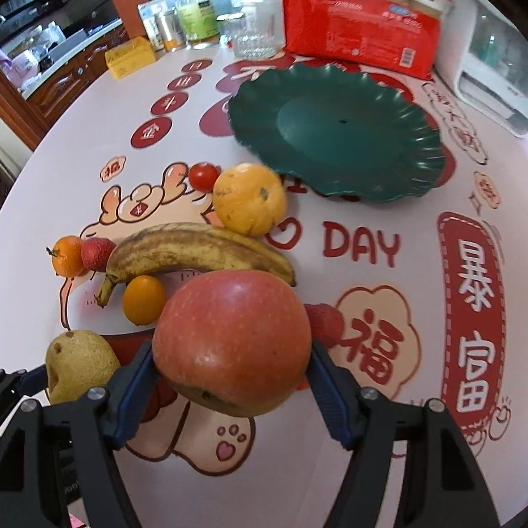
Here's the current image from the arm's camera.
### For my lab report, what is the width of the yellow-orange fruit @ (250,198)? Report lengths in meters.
~0.050 m

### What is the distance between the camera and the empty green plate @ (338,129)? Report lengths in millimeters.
~217 mm

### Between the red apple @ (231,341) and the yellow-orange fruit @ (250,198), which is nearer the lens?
the red apple

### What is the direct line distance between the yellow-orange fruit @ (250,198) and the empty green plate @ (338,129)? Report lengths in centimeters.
~15.9 cm

